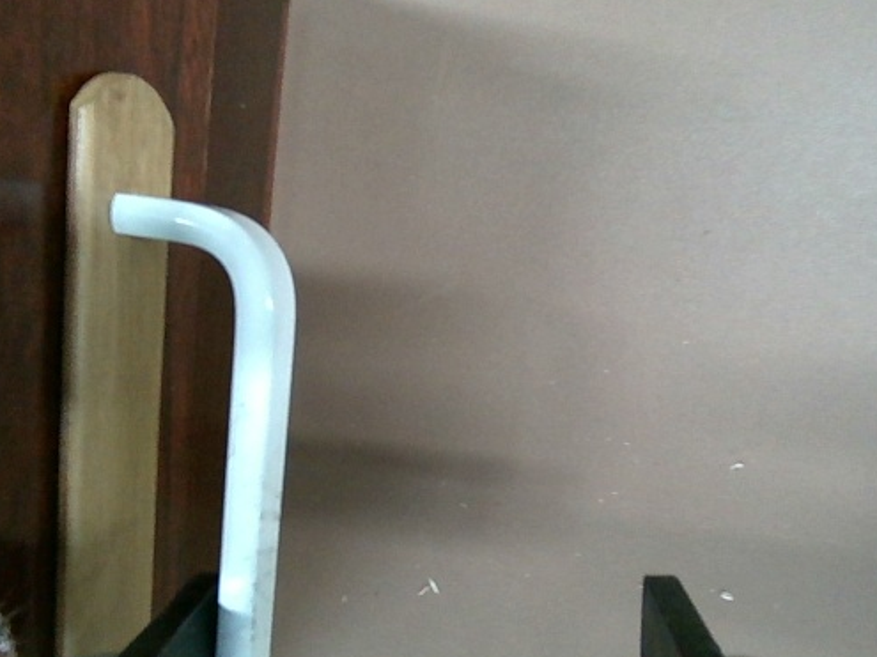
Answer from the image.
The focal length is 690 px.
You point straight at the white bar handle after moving 1 inch to the left and 3 inches up.
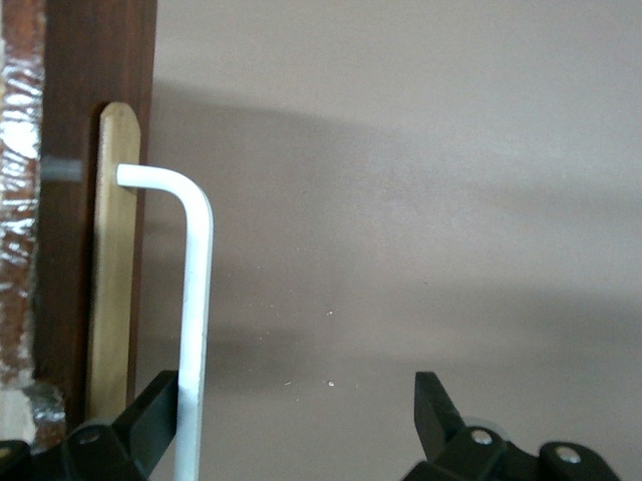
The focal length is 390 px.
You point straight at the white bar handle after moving 2 inches to the left and 3 inches up.
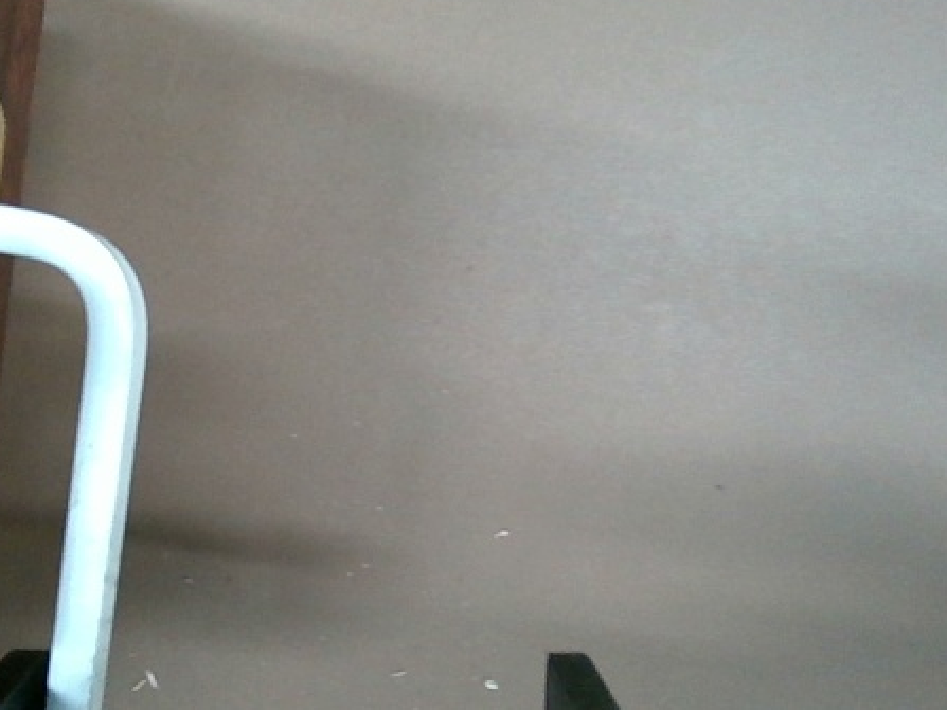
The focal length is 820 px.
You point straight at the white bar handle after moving 1 inch to the left and 3 inches up.
